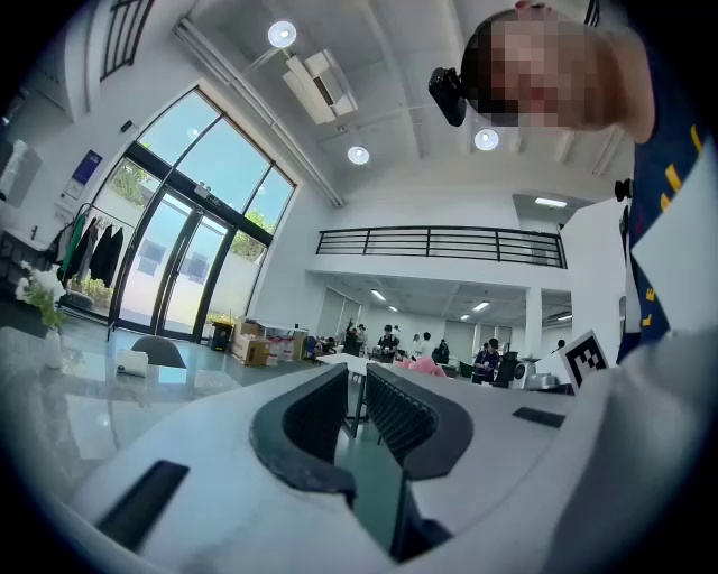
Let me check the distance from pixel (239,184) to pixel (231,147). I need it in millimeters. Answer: 885mm
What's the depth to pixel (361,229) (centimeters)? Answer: 453.6cm
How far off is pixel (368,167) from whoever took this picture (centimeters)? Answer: 461.6cm
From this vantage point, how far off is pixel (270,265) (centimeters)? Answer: 380.8cm
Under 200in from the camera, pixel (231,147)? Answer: yes
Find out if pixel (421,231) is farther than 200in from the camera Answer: no
